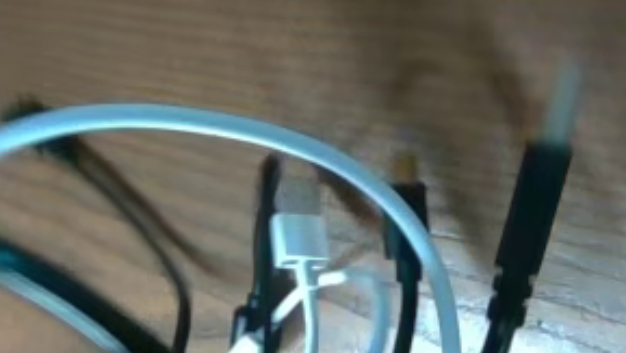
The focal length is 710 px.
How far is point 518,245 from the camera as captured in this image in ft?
0.571

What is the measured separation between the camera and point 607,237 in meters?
0.164

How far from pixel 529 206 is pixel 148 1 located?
132 mm

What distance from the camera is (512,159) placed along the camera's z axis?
0.174 meters

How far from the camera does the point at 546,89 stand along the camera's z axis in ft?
0.552

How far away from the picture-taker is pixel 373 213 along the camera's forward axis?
193 mm

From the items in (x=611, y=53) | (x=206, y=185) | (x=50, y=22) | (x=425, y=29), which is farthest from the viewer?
(x=50, y=22)

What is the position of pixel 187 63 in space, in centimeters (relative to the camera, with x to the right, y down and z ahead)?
(-3.8, -3.4, 22.0)

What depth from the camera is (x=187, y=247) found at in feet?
0.742

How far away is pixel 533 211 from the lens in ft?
0.563

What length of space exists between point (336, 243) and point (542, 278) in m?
0.058

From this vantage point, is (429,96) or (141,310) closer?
(429,96)

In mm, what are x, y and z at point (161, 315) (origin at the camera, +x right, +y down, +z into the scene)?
(-50, 46, 234)

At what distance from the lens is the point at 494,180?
176 millimetres

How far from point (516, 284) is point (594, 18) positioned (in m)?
0.067

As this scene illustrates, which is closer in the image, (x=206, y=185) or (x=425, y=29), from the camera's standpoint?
(x=425, y=29)

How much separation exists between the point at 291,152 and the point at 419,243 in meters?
0.052

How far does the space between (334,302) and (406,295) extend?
0.085ft

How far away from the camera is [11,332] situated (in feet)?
0.891

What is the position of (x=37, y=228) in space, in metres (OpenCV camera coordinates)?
(-0.099, 0.019, 0.259)

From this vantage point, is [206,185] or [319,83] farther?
[206,185]

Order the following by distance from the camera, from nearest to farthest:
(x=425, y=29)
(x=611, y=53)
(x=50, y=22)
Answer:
(x=611, y=53) < (x=425, y=29) < (x=50, y=22)

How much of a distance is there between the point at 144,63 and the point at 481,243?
12.1 cm
